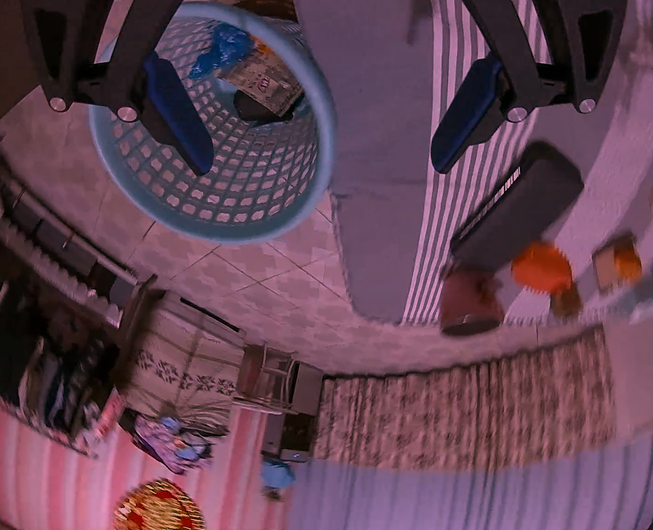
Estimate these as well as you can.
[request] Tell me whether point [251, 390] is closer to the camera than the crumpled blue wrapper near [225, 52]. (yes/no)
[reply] No.
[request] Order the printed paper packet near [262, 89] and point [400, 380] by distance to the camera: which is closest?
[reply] The printed paper packet near [262, 89].
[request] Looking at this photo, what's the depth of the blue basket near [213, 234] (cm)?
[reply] 30.1 cm.
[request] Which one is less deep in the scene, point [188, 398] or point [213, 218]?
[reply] Point [213, 218].
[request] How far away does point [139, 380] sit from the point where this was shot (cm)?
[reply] 138.3 cm.
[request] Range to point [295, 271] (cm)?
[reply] 130.5 cm.
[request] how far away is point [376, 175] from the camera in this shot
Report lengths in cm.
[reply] 23.1 cm.
